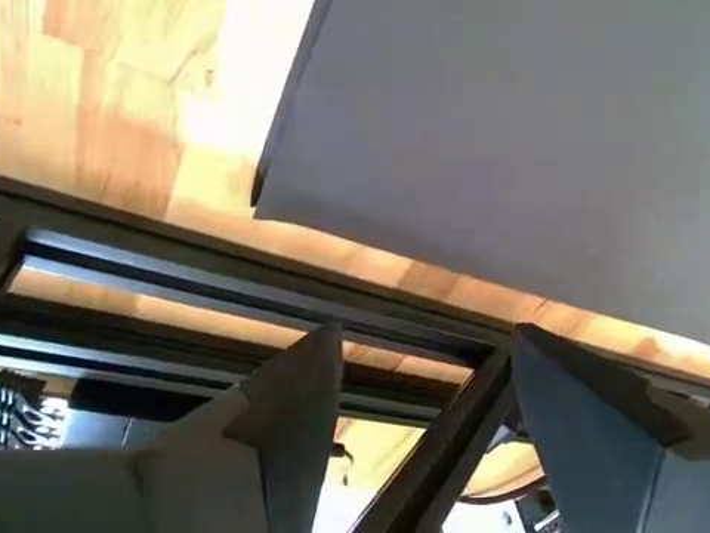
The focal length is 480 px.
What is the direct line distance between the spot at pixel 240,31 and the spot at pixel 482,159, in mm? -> 94 millimetres
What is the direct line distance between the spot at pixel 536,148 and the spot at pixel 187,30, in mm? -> 125 millimetres
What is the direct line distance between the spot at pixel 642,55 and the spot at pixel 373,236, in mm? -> 116 millimetres
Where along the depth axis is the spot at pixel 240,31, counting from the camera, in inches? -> 5.6 inches
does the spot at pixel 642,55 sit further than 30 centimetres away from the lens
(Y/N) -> N
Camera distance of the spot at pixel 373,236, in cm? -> 19.7 centimetres
